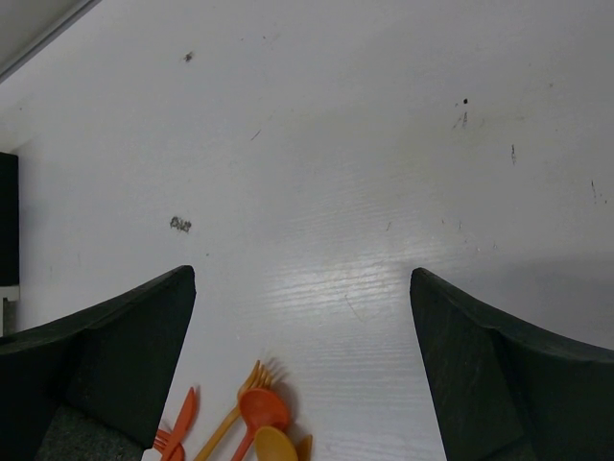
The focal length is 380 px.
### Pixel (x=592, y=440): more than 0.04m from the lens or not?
Yes.

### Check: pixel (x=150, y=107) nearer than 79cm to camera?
Yes.

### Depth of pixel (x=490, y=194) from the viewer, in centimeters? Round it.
~22cm.

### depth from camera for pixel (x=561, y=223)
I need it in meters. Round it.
~0.20m.

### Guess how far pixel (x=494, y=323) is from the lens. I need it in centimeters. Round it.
~9cm.

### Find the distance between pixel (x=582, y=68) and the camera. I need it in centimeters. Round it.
~21cm.

